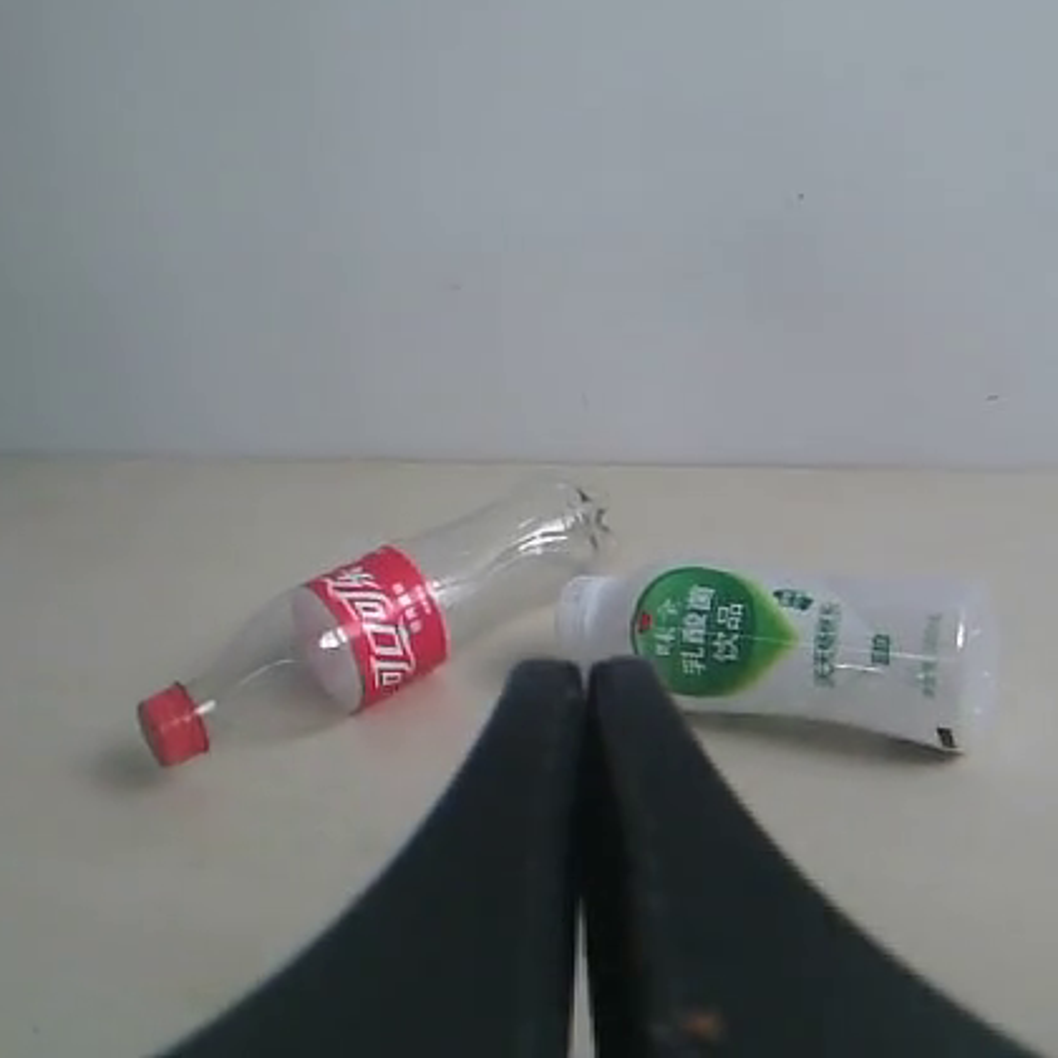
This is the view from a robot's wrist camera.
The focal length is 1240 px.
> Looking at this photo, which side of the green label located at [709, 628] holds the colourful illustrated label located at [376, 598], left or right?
Left
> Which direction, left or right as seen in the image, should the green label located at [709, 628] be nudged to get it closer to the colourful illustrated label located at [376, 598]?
Left
